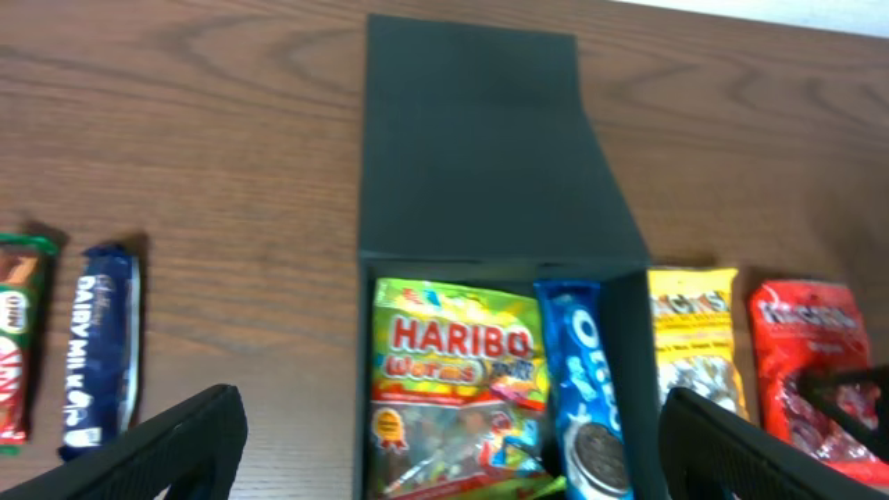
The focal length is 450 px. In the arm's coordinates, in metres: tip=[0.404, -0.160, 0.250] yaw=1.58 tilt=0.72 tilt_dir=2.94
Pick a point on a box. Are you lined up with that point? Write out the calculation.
Box: at (495, 213)
Going straight down, the gripper lands at: (382, 377)
Error right in the picture ≈ 0.070 m
Error up in the picture ≈ 0.112 m
Picture right, in the arm's axes = (cos(yaw), sin(yaw)) = (cos(1.58), sin(1.58)) = (-0.009, 1.000)
Picture up, in the arm's axes = (-sin(yaw), cos(yaw)) = (-1.000, -0.009)
Move = error right × picture right + error up × picture up = 0.070 × (-0.009, 1.000) + 0.112 × (-1.000, -0.009) = (-0.113, 0.069) m
Goal = tip + move = (0.404, -0.160) + (-0.113, 0.069) = (0.291, -0.091) m
Distance to move = √((-0.113)² + 0.069²) = 0.132 m
Lined up (within 0.02 m)? 0.132 ≥ 0.02, so no
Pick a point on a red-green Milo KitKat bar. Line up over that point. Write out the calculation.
Red-green Milo KitKat bar: at (25, 250)
Going straight down, the gripper lands at: (382, 377)
Error right in the picture ≈ -0.241 m
Error up in the picture ≈ 0.078 m
Picture right, in the arm's axes = (cos(yaw), sin(yaw)) = (cos(1.58), sin(1.58)) = (-0.009, 1.000)
Picture up, in the arm's axes = (-sin(yaw), cos(yaw)) = (-1.000, -0.009)
Move = error right × picture right + error up × picture up = -0.241 × (-0.009, 1.000) + 0.078 × (-1.000, -0.009) = (-0.076, -0.242) m
Goal = tip + move = (0.404, -0.160) + (-0.076, -0.242) = (0.328, -0.402) m
Distance to move = √((-0.076)² + (-0.242)²) = 0.254 m
Lined up already (within 0.02 m)? 0.254 ≥ 0.02, so no
